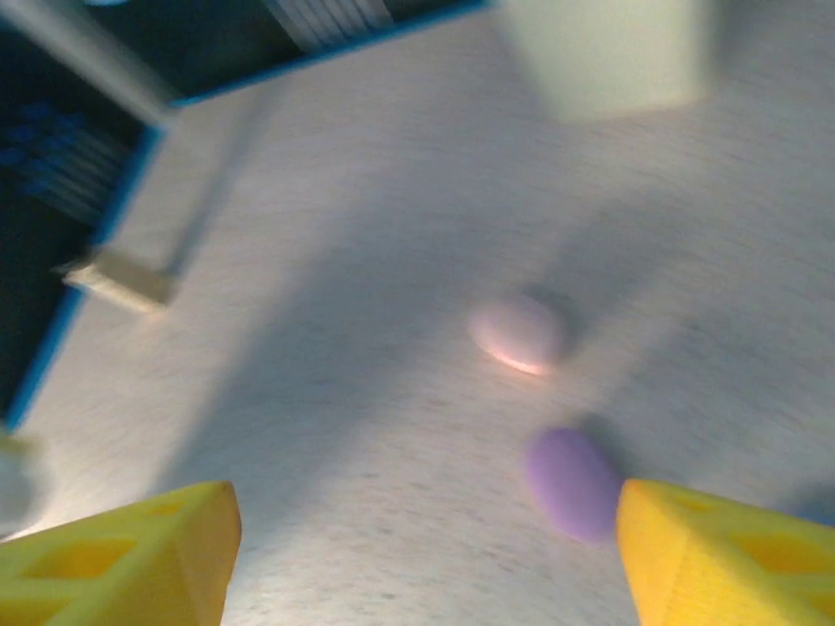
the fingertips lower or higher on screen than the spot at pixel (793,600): higher
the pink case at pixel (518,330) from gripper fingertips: 9 inches
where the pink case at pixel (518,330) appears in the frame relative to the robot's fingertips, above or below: above
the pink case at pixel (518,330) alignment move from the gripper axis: 2 inches right and 3 inches down
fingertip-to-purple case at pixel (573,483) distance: 7 inches
